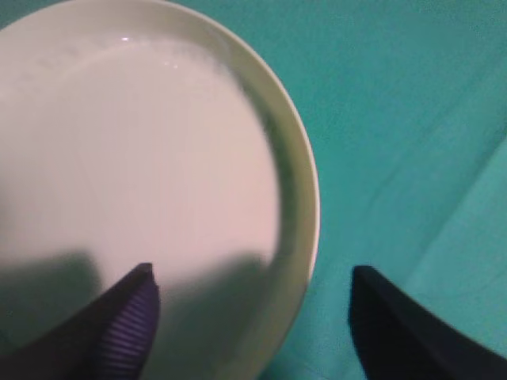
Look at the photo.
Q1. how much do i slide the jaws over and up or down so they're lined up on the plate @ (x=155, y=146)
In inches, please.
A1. left 1.7 inches, up 0.4 inches

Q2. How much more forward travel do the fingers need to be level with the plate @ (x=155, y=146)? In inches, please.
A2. 2.9 inches

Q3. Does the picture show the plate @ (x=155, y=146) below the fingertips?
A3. no

